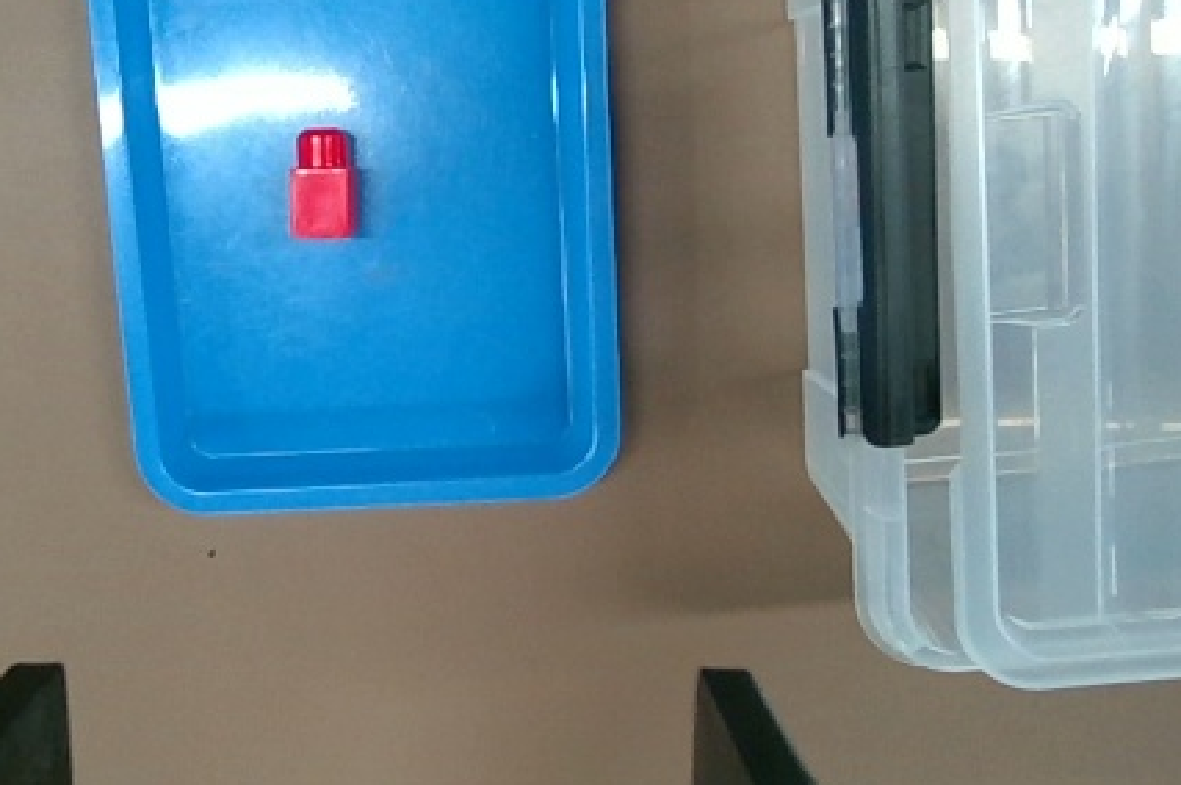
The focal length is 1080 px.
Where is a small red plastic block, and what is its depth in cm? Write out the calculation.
Position in the image: (324, 150)
Opposite edges: (323, 128), (323, 239)
Size in pixels = 239 − 128 = 111 px
Physical size ≈ 5.8 cm
Depth = focal length × physical size / size in pixels = 1080 × 5.8 / 111 = 56.4 cm
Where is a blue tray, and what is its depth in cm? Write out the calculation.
Position in the image: (424, 357)
Opposite edges: (108, 197), (610, 174)
Size in pixels = √((610 − 108)² + (197 − 174)²) = 503 px
Physical size ≈ 26.4 cm
Depth = focal length × physical size / size in pixels = 1080 × 26.4 / 503 = 56.7 cm
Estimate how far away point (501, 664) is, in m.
0.63
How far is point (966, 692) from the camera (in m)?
0.63
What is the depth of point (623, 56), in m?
0.57
